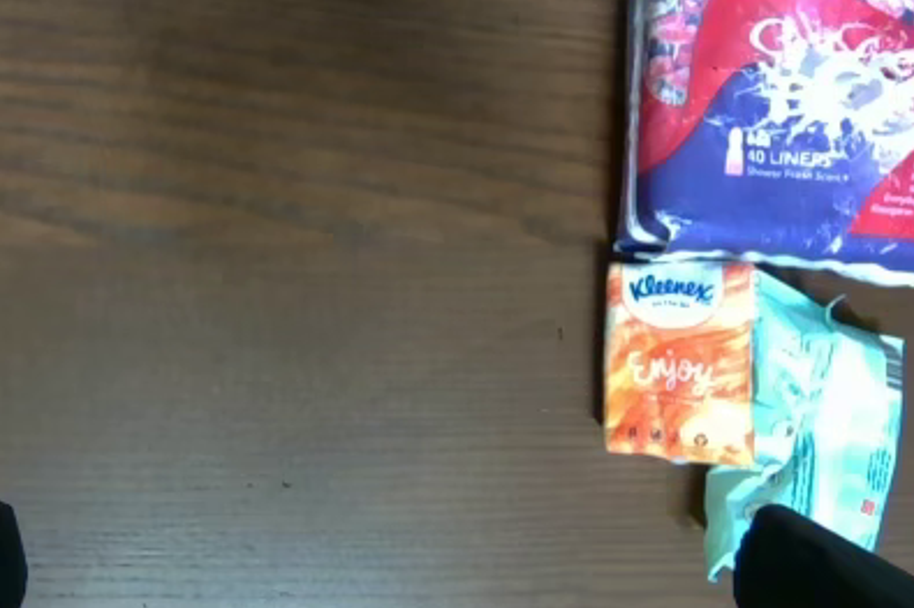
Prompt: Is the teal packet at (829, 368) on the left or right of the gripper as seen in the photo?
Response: Right.

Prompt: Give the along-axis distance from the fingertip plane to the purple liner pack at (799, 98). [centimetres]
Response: 19.6 centimetres.

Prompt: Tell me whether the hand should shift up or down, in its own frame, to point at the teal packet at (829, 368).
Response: Down.

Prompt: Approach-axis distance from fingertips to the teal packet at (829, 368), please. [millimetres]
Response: 172 millimetres.

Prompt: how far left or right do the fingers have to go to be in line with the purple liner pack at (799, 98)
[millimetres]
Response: Right: 150 millimetres.

